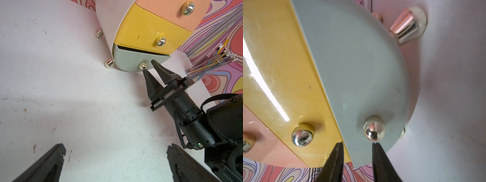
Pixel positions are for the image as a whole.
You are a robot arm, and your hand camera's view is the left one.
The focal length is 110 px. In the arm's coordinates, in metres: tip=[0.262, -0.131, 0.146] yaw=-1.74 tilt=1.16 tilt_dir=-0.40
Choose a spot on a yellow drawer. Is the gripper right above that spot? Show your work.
Yellow drawer: at (145, 33)
Going straight down, the gripper lands at: (78, 163)
Error right in the image ~ 0.065 m
Error up in the image ~ 0.211 m
Image right, in the arm's axes = (cos(yaw), sin(yaw)) = (cos(-1.74), sin(-1.74)) = (-0.168, -0.986)
Image up, in the arm's axes = (-sin(yaw), cos(yaw)) = (0.986, -0.168)
Move = error right * image right + error up * image up = 0.065 * (-0.168, -0.986) + 0.211 * (0.986, -0.168) = (0.197, -0.100) m
Target = tip + move = (0.262, -0.131) + (0.197, -0.100) = (0.459, -0.231) m
Distance to move = sqrt(0.197**2 + (-0.100)**2) = 0.221 m
Lined up (within 0.02 m)? 0.221 >= 0.02, so no
